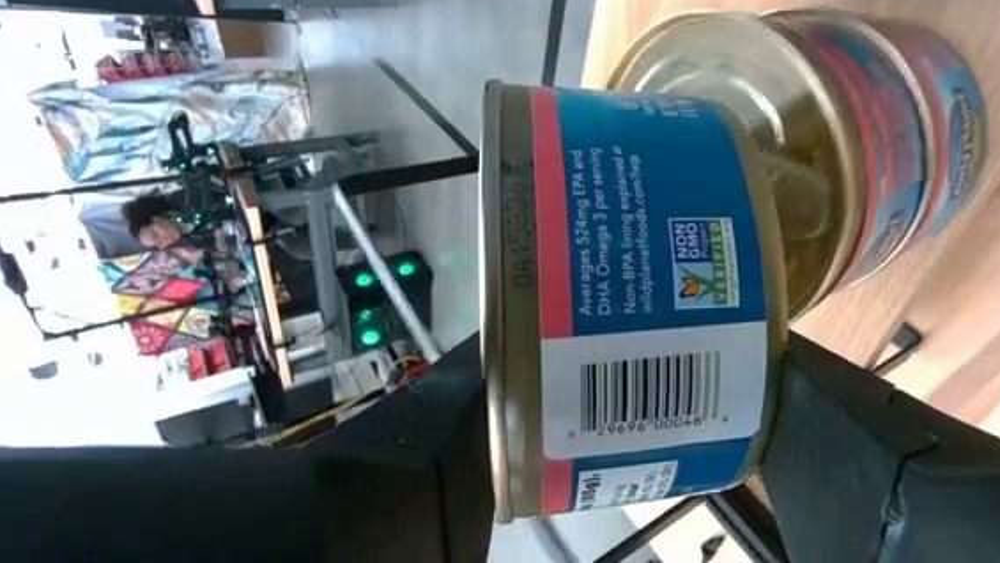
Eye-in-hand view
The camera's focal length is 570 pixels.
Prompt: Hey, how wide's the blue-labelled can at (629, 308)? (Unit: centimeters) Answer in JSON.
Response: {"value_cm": 4.4}

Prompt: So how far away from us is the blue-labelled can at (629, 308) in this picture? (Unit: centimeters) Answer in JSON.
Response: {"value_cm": 8.2}

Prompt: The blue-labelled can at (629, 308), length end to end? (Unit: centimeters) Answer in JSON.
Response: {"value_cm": 6.7}

